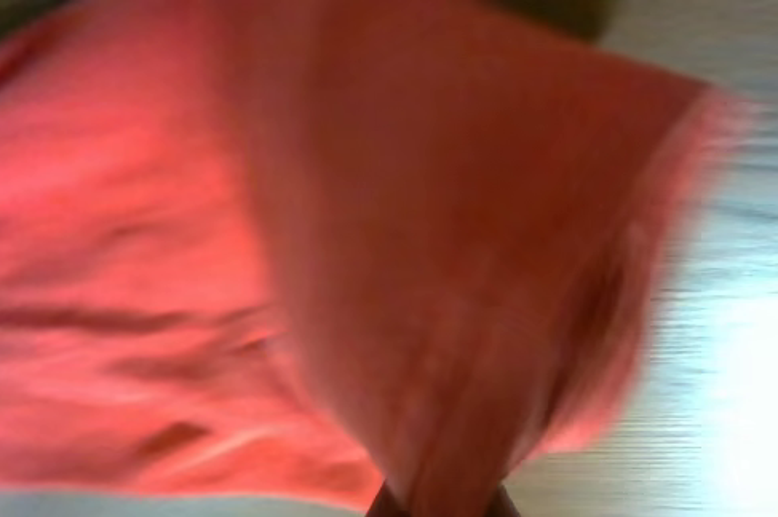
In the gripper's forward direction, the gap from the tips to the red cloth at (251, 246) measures 82 mm.
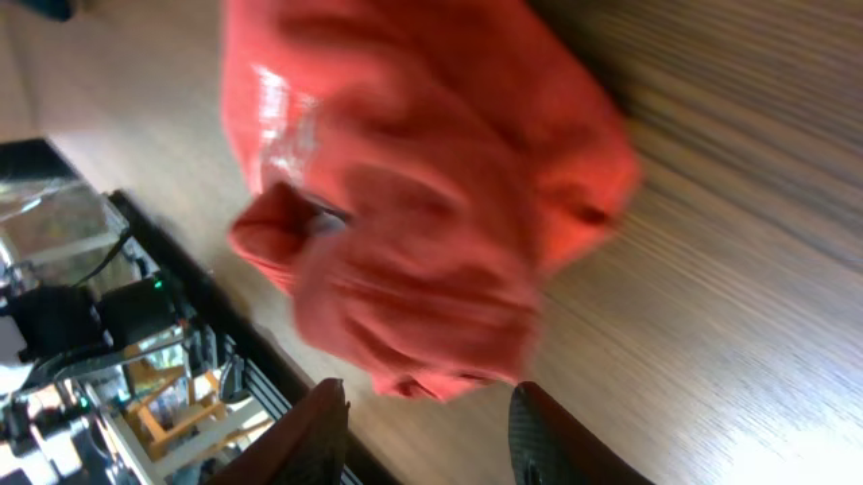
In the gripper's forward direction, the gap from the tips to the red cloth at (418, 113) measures 82 mm.
